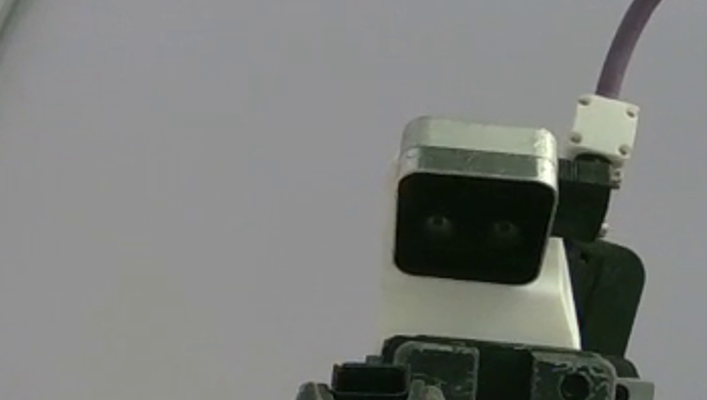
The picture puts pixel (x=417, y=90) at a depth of 0.76 m.
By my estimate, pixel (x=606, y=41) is 0.73 m from the camera.
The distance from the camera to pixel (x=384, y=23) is 0.77 m.
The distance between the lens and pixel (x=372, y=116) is 0.76 m.
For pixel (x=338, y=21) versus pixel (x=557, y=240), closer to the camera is pixel (x=557, y=240).
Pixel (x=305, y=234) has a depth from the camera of 0.76 m.
